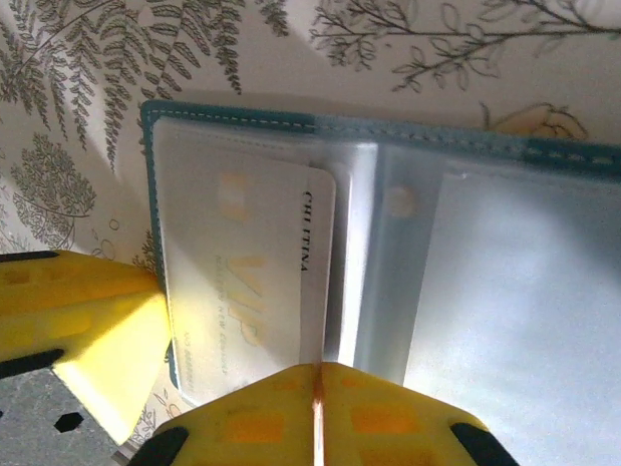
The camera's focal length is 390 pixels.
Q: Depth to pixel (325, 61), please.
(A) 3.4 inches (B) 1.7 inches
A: A
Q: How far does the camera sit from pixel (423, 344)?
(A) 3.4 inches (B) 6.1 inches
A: A
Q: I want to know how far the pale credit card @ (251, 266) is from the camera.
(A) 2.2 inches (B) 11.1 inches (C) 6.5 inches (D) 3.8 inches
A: D
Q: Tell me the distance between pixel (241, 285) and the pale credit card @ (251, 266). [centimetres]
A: 0.7 centimetres
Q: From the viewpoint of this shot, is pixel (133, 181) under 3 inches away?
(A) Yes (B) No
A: B
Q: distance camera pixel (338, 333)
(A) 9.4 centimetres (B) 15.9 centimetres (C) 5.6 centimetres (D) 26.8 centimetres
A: A
